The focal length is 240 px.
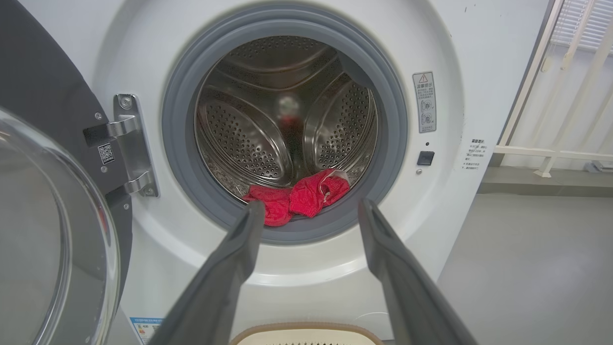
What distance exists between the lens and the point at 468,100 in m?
0.30

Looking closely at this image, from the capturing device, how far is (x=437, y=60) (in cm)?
29.0

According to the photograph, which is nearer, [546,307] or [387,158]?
[387,158]

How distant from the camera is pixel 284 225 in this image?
0.42 metres

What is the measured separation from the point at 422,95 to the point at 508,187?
1403 millimetres

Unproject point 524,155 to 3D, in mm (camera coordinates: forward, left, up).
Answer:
(1389, -1304, 102)

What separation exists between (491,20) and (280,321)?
569mm

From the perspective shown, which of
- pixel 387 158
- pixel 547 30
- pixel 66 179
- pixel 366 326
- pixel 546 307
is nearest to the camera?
pixel 66 179

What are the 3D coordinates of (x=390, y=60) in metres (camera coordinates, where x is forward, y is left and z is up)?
(0.290, -0.102, 0.136)

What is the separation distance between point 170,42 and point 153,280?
14.18 inches

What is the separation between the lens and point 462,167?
34.8cm

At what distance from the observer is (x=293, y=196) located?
0.44 m

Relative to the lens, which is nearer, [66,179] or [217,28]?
[66,179]

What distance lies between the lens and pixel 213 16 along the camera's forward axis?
0.825 feet

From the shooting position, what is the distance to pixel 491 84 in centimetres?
29.6

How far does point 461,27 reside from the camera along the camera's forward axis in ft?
0.86

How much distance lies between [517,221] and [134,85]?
141.8 cm

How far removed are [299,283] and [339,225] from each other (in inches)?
5.15

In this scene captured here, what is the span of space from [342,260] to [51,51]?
1.470ft

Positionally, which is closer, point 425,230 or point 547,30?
point 425,230

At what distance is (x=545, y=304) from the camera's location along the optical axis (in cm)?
66.5

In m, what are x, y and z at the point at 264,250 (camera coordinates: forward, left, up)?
(0.410, 0.070, -0.132)

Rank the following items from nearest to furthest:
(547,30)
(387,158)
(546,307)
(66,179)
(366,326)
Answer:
(66,179) < (387,158) < (366,326) < (546,307) < (547,30)
